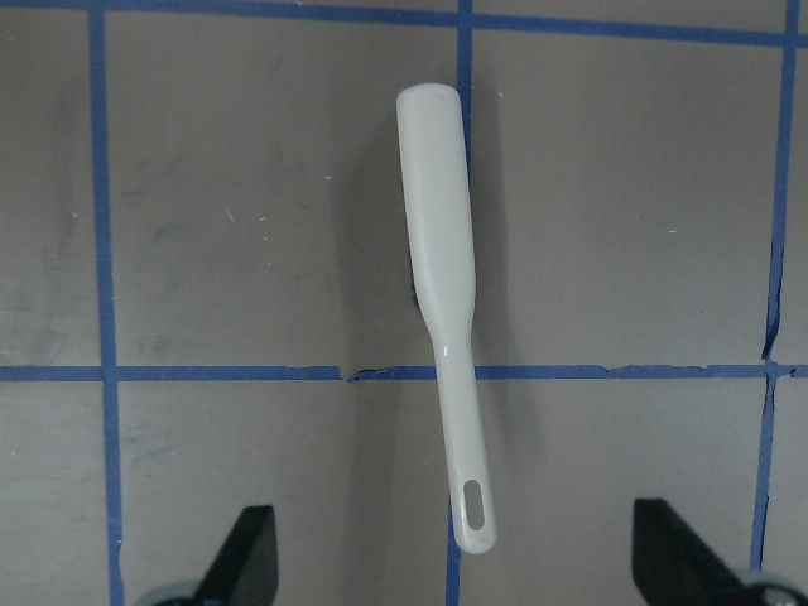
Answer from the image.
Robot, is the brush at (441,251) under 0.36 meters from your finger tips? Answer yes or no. Yes
